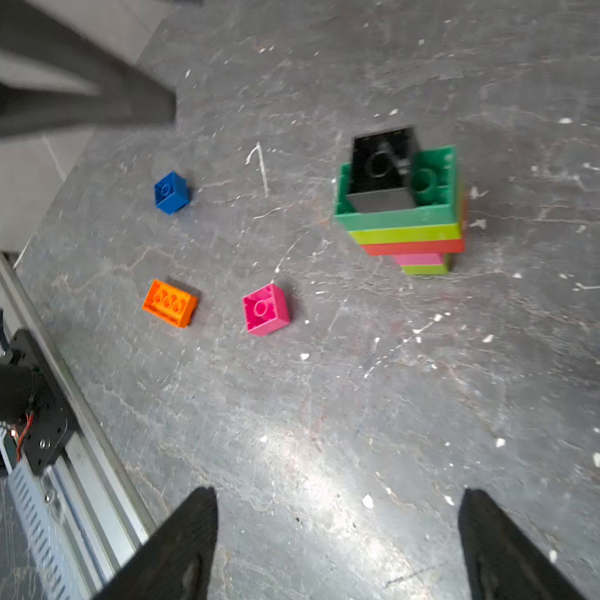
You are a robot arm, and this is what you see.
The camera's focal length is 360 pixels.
On a slide of this picture viewed from its printed side, which way from the green block near 417,270 is the blue square brick near 171,187, right or left? Format: JSON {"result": "left"}
An arm moving in from the image's right side grabs the first object it reaches horizontally. Which is it, the orange brick near 171,303 or the pink square brick near 267,317? Format: JSON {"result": "the pink square brick"}
Could the gripper sweep through the whole right half of the photo and hit the orange brick near 171,303? Format: JSON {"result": "no"}
If this photo were flipped horizontally, left to right, would the pink square brick near 267,317 be on the left or right side of the blue square brick near 171,187? Format: JSON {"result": "left"}
If the blue square brick near 171,187 were perfectly sharp in this shot, would any blur on the green block near 417,270 come from it being in front of the focus or behind the focus? Format: JSON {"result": "in front of the focus"}
Swiping the green block near 417,270 toward the gripper: right or left, from the camera's view? Format: JSON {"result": "left"}
